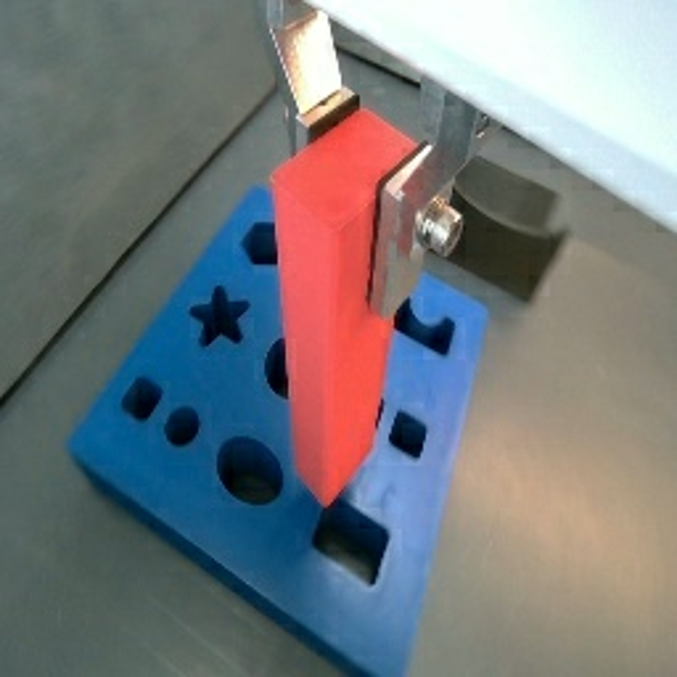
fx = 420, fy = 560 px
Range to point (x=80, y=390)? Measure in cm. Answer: About 33.5 cm.
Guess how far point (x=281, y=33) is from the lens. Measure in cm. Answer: About 11.8 cm.
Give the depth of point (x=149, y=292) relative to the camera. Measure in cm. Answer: About 38.5 cm.
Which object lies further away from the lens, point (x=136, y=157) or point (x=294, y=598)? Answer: Point (x=136, y=157).
